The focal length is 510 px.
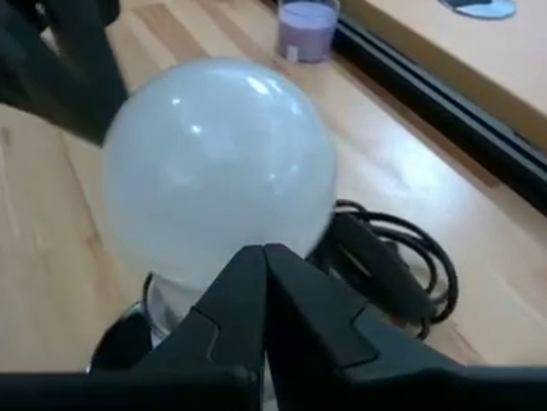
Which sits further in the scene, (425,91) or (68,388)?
(425,91)

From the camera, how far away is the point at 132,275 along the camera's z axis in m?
0.259

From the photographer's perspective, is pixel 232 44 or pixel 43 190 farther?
pixel 232 44

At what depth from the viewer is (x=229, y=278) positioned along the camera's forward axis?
8.8 cm

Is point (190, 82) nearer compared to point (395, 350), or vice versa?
point (395, 350)

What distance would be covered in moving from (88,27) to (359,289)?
0.164 meters

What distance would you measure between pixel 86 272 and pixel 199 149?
173 mm

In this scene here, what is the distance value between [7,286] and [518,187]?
0.298 meters

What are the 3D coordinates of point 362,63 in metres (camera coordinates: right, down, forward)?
(0.071, -0.115, 0.418)

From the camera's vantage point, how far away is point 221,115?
0.386ft

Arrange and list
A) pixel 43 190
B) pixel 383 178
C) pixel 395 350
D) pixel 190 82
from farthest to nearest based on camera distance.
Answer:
pixel 383 178, pixel 43 190, pixel 190 82, pixel 395 350

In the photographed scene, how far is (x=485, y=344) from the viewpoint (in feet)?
0.814

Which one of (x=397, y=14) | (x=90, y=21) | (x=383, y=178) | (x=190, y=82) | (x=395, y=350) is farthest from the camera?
(x=397, y=14)

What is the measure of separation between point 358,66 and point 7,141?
0.904 ft

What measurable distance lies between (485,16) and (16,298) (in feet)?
1.509

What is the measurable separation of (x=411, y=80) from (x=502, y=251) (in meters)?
0.148

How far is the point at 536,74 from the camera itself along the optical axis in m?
0.416

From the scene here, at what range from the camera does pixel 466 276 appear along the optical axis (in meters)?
0.276

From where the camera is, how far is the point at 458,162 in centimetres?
34.4

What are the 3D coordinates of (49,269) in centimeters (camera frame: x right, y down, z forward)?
(-11.7, 3.3, 25.8)

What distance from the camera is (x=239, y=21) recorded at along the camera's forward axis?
1.571ft

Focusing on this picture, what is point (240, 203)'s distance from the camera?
4.54 inches

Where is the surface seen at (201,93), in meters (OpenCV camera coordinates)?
(-0.017, -0.027, 0.119)
